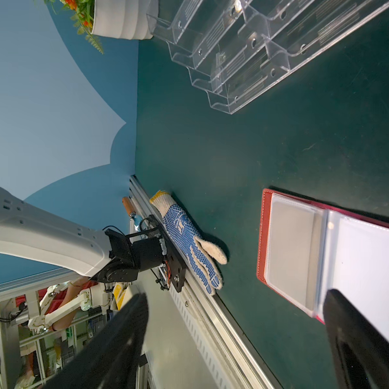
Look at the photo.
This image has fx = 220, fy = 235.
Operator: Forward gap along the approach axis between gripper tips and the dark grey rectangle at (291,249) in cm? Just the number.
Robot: 10.6
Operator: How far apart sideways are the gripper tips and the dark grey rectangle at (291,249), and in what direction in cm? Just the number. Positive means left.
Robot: -6.0
